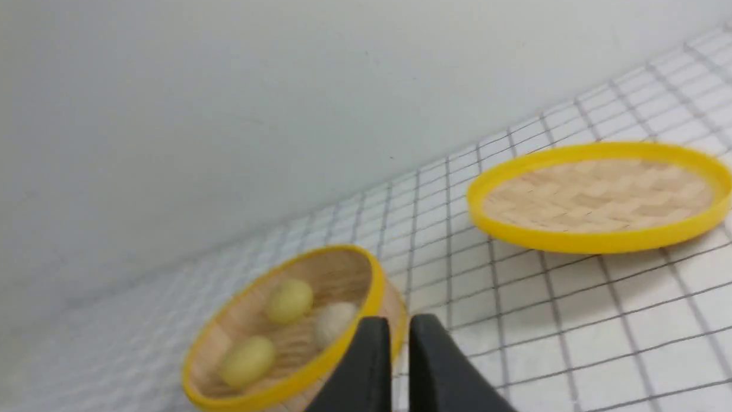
Comparing point x=298, y=185 and point x=698, y=111, the more distant object is point x=298, y=185.
Point x=464, y=123 sits 78.7 cm from the camera.
distance from point x=464, y=123 to point x=298, y=185 is roughly 27.9 cm
The distance from the camera to point x=19, y=33 is 76.0 cm.
Straight-line distance, point x=444, y=85 to point x=182, y=170: 43.2 cm.
Point x=405, y=173 sits 83.2 cm from the camera.
Seen from the camera, point x=182, y=170 lies at a depth of 86.7 cm.
From point x=19, y=33 to point x=698, y=111 it is 86.6 cm.
